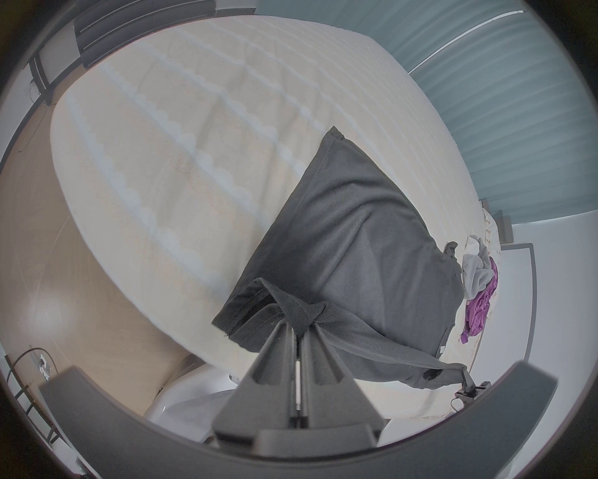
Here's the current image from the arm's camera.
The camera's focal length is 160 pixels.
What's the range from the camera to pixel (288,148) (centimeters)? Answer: Approximately 17.7 centimeters.
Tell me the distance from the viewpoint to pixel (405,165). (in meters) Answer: Looks like 0.287 meters.
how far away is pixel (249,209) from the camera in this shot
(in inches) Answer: Pixel (249,209) sits about 6.0 inches away.
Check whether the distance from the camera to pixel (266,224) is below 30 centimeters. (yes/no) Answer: Yes.
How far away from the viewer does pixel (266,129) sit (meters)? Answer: About 0.168 meters.
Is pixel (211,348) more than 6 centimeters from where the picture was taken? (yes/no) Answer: Yes.
